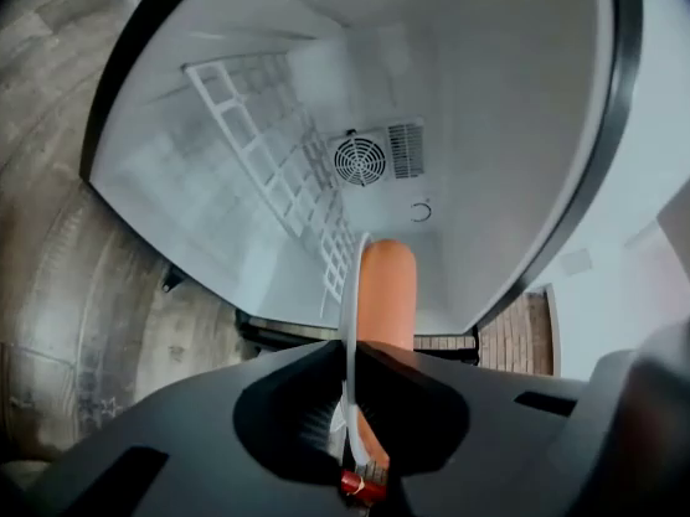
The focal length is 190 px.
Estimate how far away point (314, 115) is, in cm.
23.1
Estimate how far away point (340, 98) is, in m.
0.209
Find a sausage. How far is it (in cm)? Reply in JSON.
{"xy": [387, 296], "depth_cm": 11.9}
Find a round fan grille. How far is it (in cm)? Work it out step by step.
Position in the image: (360, 163)
Edges: (340, 145), (379, 177)
Size in the image = sqrt((379 - 340)^2 + (177 - 145)^2) = 50 px
Real size ≈ 7.8 cm
Depth = focal length * real size / size in the image = 190 * 7.8 / 50 = 29.6 cm
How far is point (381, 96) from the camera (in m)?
0.199
